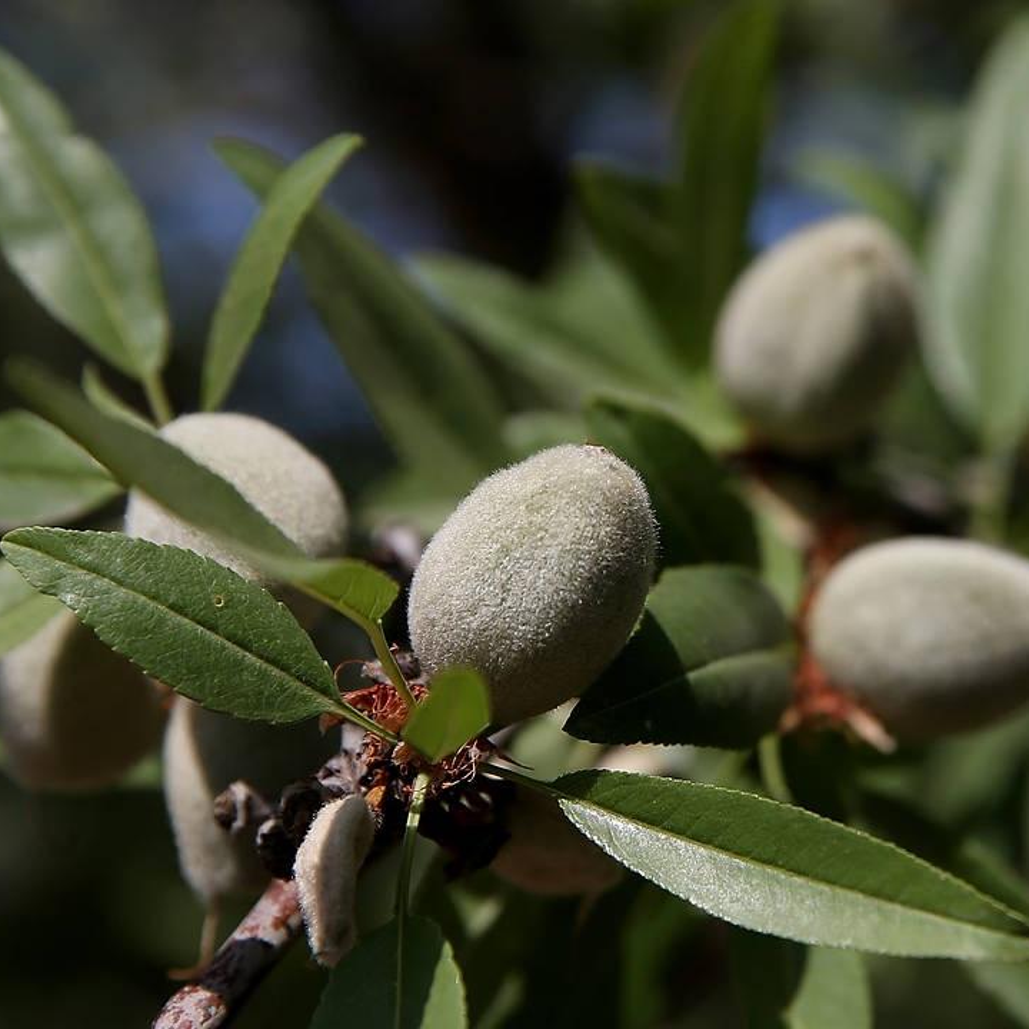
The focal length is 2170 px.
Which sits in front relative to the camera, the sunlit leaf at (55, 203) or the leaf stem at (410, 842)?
the leaf stem
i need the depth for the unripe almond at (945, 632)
239 millimetres
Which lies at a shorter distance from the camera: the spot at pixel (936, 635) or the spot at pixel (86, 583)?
the spot at pixel (86, 583)
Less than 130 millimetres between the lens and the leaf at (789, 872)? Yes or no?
no
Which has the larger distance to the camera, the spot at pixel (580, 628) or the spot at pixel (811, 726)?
the spot at pixel (811, 726)
